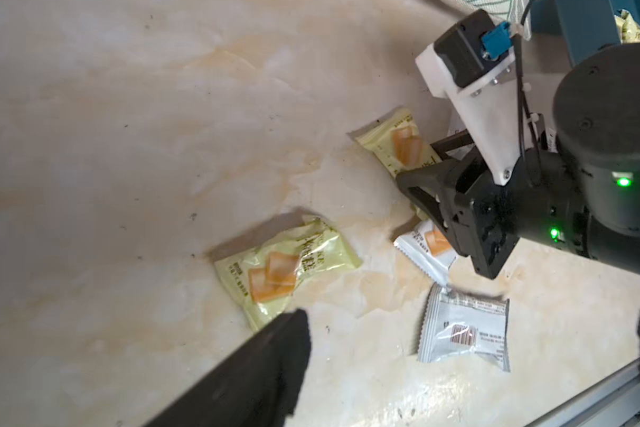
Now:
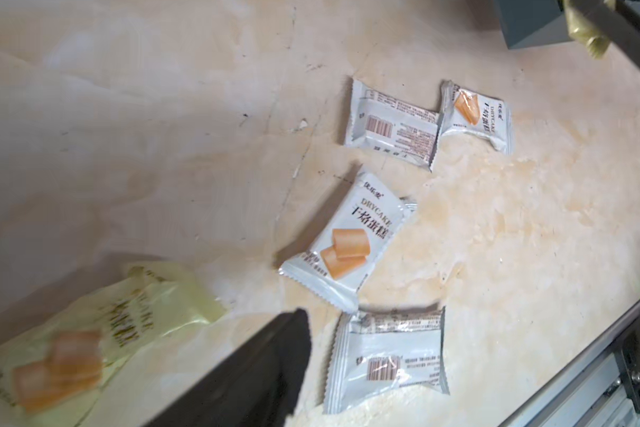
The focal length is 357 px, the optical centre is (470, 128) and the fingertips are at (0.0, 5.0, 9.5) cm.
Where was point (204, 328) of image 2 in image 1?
[344, 273]
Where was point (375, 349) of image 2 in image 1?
[458, 318]
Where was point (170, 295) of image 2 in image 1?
[333, 242]
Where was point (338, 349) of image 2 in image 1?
[430, 312]
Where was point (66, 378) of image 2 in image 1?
[276, 283]
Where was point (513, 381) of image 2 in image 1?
[558, 378]
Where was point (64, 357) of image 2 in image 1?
[275, 269]
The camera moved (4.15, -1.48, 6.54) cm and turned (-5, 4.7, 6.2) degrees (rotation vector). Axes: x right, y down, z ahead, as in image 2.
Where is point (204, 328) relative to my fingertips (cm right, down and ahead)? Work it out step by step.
Same point in image 1: (344, 273)
Lens distortion: small
With the camera's turn undone = (344, 273) rotated by (5, -4.7, -6.2) degrees = (330, 256)
Disparity in x = 330 - 204 = 126 px
Pixels from centre = 330 - 470 = -140 px
Depth = (focal length * move right - pixels from centre * move ahead) / disparity = (357 * 4.15 - (-140) * 6.54) / 126 = (1481.55 - (-915.6)) / 126 = 2397.15 / 126 = 19.0 cm
Right of the camera: about -14.2 cm
Down from the camera: about 10.0 cm
From the fingertips = (right, down, depth) - fingertips = (-14.2, 10.0, 19.0) - (0.0, 5.0, 9.5) = (-14.2, 5.0, 9.5) cm
Between the fingers? no
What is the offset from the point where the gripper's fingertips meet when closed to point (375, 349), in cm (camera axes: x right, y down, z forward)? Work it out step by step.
Same point in image 1: (458, 318)
Lens distortion: small
With the camera's turn undone = (458, 318) rotated by (5, -4.7, -6.2) degrees = (448, 282)
Disparity in x = 448 - 375 = 73 px
Pixels from centre = 448 - 470 = -22 px
Depth = (focal length * move right - pixels from centre * move ahead) / disparity = (357 * 4.15 - (-22) * 6.54) / 73 = (1481.55 - (-143.88)) / 73 = 1625.43 / 73 = 22.3 cm
Right of the camera: about -5.9 cm
Down from the camera: about 13.0 cm
From the fingertips = (right, down, depth) - fingertips = (-5.9, 13.0, 22.3) - (0.0, 5.0, 9.5) = (-5.9, 8.0, 12.8) cm
Between the fingers? no
